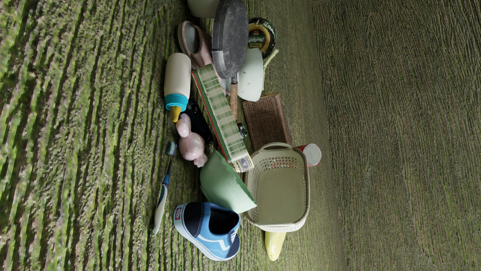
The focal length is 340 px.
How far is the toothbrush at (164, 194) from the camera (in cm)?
61.8
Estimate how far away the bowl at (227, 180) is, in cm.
74.4
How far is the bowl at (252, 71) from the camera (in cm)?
99.9
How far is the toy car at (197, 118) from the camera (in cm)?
73.8
